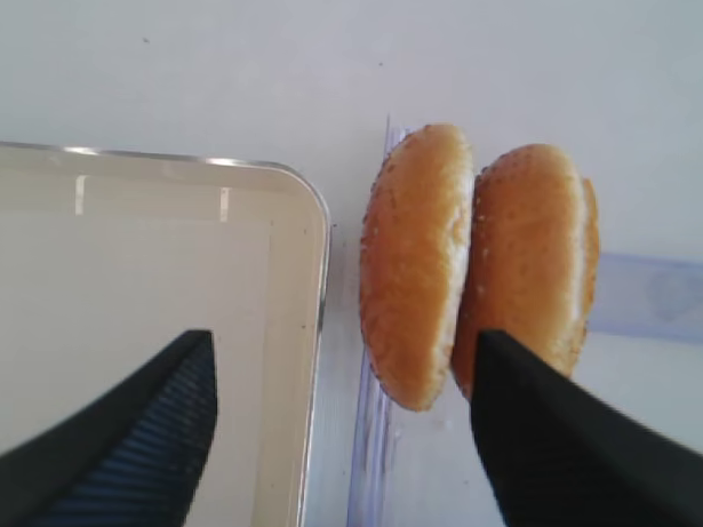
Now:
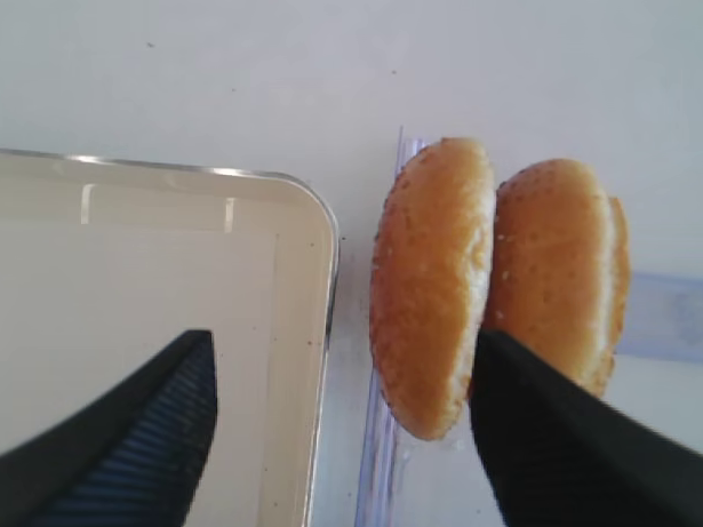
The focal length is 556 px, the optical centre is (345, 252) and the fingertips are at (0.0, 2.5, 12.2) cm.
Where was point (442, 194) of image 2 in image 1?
[424, 176]
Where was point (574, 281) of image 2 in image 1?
[548, 256]
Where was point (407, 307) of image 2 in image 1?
[393, 281]
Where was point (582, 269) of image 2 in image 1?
[555, 244]
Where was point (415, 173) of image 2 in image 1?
[400, 157]
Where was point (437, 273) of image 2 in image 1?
[420, 249]
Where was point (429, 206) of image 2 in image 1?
[412, 187]
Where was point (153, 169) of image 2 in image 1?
[149, 159]
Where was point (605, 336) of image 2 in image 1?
[578, 307]
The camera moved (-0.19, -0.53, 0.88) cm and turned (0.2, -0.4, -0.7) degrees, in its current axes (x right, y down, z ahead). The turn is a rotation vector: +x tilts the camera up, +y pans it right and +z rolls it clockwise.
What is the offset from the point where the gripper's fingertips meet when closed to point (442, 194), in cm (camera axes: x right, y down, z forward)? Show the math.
Match in image 1: (424, 176)
Lens distortion: small
Corrected for the turn = (424, 176) rotated by (-0.2, 0.4, 0.7) degrees = (429, 179)
Shift in y = 179 − 194 = -15 px
Pixels from centre = 179 − 252 = -73 px
Depth = (focal length × move down − pixels from centre × move ahead) / shift = (556 × (-0.53) − (-73) × 0.88) / (-15) = (-294.68 − (-64.24)) / (-15) = -230.44 / (-15) = 15.4 cm
Right of the camera = (x − centre x) × depth / focal length = (442 − 345) × 15.4 / 556 = 2.7 cm
Down from the camera = (y − centre y) × depth / focal length = (194 − 252) × 15.4 / 556 = -1.6 cm
From the fingertips = (right, down, depth) − fingertips = (2.7, -1.6, 15.4) − (0.0, 2.5, 12.2) = (2.7, -4.1, 3.2) cm
Between the fingers? no
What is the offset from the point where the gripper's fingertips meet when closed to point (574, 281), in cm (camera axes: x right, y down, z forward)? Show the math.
Match in image 1: (548, 256)
Lens distortion: small, but the shift is too small to rely on once the turn is undone
Depth by eye ≈ 14.3 cm
Right of the camera = (x − centre x) × depth / focal length = (574 − 345) × 14.3 / 556 = 5.9 cm
Down from the camera = (y − centre y) × depth / focal length = (281 − 252) × 14.3 / 556 = 0.7 cm
From the fingertips = (right, down, depth) − fingertips = (5.9, 0.7, 14.3) − (0.0, 2.5, 12.2) = (5.9, -1.8, 2.1) cm
Between the fingers? no
